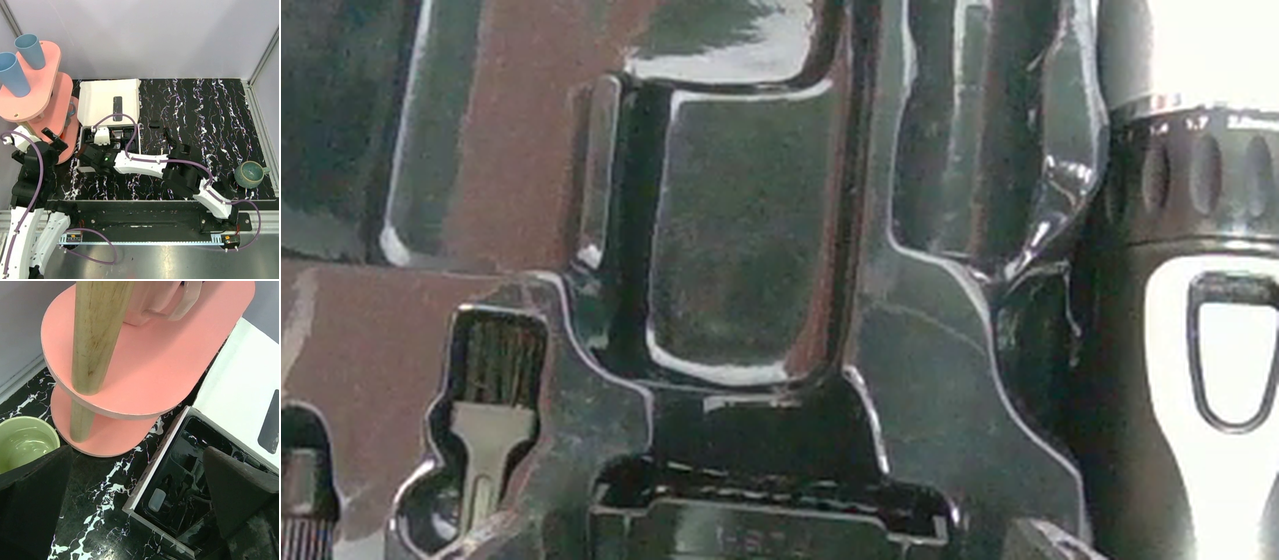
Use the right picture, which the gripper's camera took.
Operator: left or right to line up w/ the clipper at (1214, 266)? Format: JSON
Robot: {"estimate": "right"}
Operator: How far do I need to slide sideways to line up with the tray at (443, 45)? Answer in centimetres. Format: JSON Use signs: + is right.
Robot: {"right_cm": -6.5}
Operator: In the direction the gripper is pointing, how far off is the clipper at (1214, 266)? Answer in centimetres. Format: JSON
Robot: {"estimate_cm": 3.4}
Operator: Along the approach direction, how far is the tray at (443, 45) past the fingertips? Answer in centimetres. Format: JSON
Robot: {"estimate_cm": 11.1}
